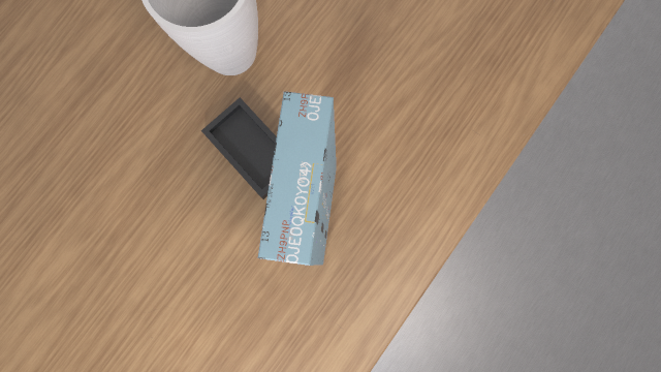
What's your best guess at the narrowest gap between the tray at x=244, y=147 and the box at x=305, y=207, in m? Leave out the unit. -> 0.006
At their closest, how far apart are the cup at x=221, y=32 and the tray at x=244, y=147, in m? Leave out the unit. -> 0.027
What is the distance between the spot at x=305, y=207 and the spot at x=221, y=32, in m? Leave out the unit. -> 0.196
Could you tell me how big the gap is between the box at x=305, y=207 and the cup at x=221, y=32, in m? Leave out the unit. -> 0.105
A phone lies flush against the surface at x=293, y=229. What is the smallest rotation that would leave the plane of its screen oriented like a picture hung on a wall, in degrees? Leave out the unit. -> 90
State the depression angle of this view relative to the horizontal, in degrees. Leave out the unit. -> 81
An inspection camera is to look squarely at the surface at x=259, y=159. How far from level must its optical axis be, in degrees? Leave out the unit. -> 90
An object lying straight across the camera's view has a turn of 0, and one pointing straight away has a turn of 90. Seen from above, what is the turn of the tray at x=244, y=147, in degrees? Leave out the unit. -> 48
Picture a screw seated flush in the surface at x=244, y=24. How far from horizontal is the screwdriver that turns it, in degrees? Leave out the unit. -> 3
